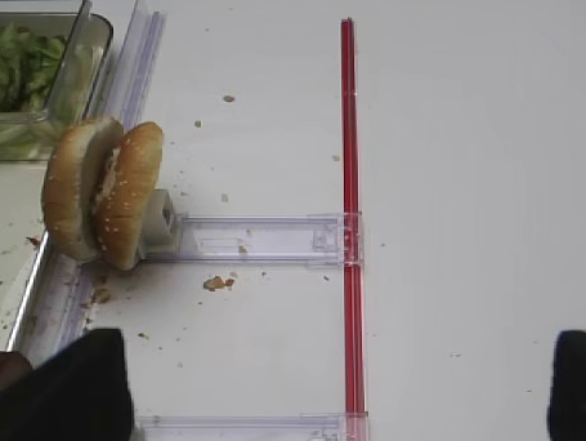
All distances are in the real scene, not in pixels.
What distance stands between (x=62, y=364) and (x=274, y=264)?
0.981ft

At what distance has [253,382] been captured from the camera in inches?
14.05

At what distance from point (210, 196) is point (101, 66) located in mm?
148

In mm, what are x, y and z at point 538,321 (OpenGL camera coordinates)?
(147, -61, -370)

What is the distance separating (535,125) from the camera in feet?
1.519

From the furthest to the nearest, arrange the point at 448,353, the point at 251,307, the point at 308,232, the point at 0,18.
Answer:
1. the point at 0,18
2. the point at 308,232
3. the point at 251,307
4. the point at 448,353

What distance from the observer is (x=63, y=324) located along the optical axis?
1.259 feet

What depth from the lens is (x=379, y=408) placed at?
345 mm

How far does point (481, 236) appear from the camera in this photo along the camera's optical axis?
0.407 meters

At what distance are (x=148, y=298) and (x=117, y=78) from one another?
205 millimetres

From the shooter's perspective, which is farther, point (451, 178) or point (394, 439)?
point (451, 178)

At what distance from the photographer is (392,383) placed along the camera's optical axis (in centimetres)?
35.3

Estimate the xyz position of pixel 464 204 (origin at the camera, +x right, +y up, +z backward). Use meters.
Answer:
(0.117, 0.011, -0.423)

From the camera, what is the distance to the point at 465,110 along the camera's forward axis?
47.6cm

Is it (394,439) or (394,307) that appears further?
(394,307)

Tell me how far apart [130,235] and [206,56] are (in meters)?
0.229

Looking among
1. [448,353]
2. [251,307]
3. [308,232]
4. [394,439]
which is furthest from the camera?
[308,232]

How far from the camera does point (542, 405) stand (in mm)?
342

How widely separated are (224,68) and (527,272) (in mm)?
285

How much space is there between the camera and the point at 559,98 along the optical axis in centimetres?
47.9

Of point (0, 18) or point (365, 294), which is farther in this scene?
point (0, 18)

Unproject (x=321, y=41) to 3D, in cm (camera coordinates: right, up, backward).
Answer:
(2.4, 15.1, -52.9)

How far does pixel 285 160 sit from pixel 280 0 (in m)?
0.191
